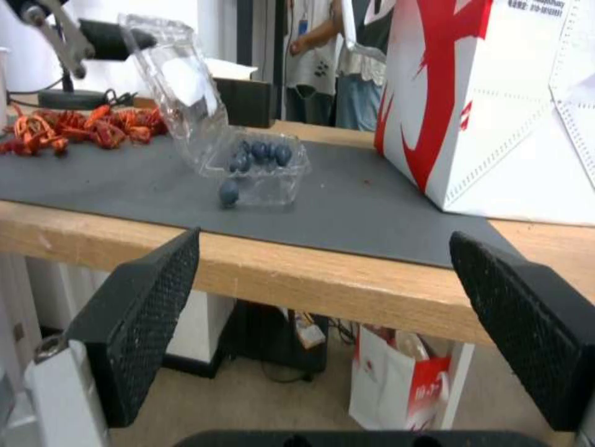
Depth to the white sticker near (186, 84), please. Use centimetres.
27.3

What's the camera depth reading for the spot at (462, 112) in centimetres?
29.5

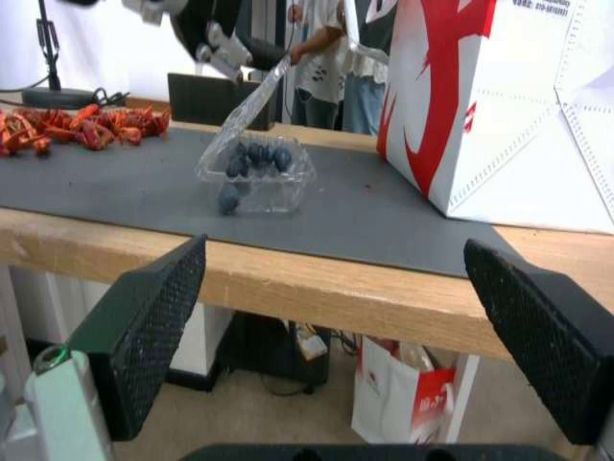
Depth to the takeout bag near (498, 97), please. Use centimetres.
29.0

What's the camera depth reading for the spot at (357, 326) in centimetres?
20.1

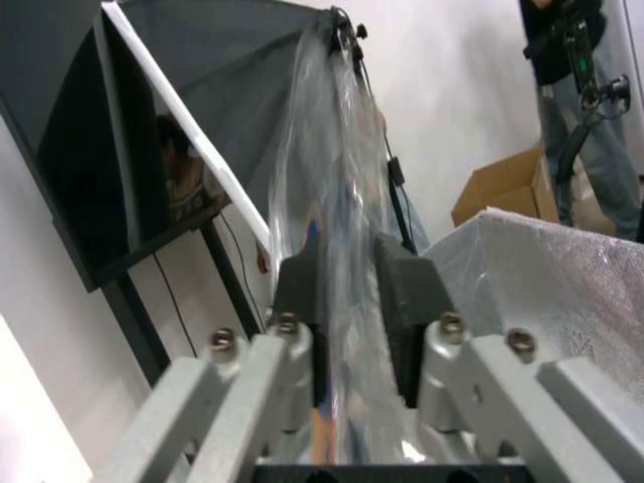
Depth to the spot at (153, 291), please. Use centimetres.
85.5

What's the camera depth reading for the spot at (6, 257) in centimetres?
56.8

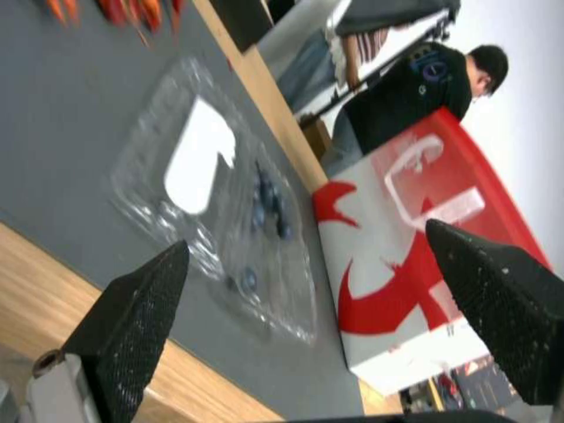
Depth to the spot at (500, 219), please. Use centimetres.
38.6

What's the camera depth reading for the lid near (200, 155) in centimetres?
27.9

